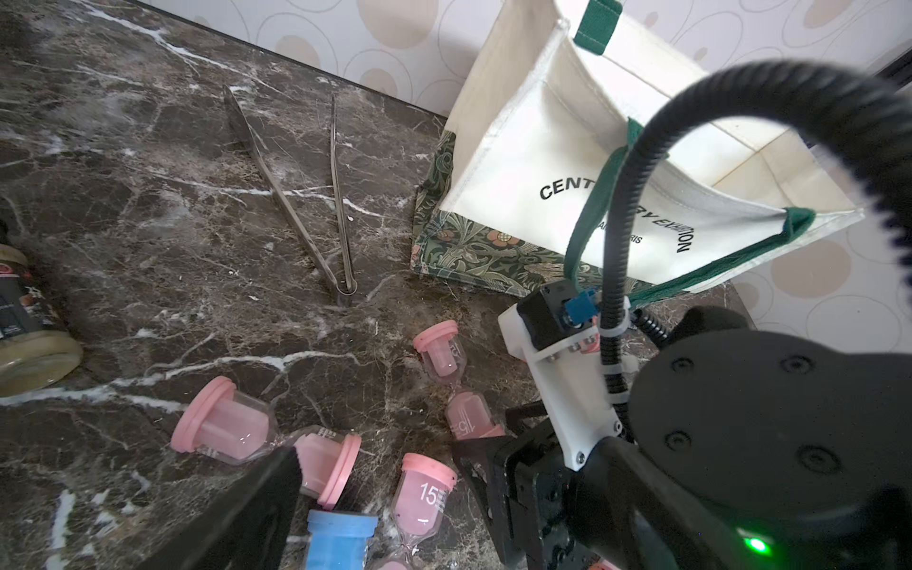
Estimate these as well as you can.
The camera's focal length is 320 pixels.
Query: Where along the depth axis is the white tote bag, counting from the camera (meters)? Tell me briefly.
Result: Somewhere near 0.195 metres.
